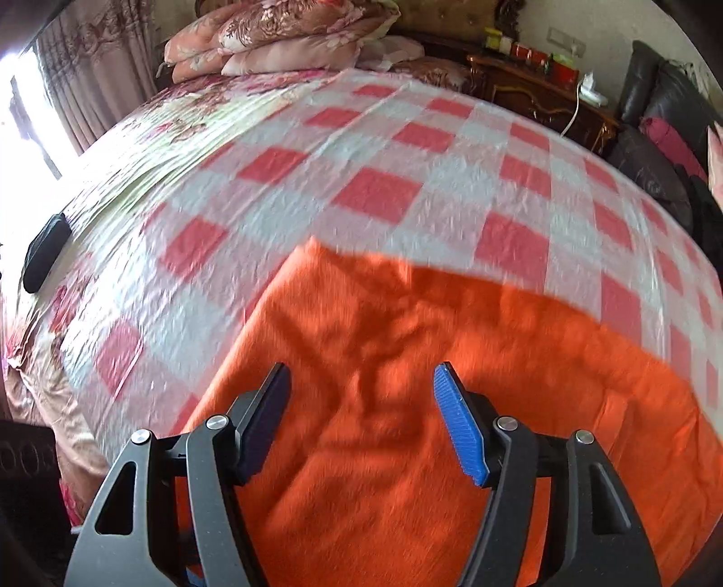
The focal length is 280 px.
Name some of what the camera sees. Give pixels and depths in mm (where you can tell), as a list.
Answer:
- dark wooden side cabinet (542, 90)
- shiny red-and-white checked plastic sheet (374, 193): 213 mm
- fuzzy orange fleece pants (406, 406): 125 mm

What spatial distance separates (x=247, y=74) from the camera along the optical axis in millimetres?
829

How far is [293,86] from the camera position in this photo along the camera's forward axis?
66.3cm

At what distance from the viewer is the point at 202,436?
64 millimetres

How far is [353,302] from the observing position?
148 mm

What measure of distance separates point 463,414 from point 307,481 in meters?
0.085

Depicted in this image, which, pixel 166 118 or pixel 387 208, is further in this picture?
pixel 166 118

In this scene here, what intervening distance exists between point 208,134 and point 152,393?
2.228 feet

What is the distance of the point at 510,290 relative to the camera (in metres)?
0.142

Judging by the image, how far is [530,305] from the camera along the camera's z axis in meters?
0.137

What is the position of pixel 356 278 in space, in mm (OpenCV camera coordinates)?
(-4, -12, 152)

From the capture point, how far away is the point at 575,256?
18.2cm

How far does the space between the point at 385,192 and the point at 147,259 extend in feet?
0.720

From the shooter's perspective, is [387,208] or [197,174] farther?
[197,174]

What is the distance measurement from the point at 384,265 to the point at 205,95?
1201mm

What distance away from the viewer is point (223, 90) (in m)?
0.748

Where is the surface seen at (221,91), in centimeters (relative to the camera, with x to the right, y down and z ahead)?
(-55.2, -81.0, 74.9)

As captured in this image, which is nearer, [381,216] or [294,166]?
[381,216]
